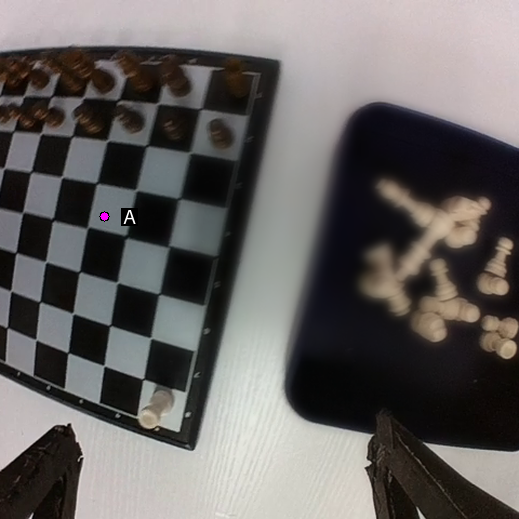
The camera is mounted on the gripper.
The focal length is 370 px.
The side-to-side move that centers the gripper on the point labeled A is 3.2 inches to the left.
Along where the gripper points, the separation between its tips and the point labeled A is 7.0 inches.
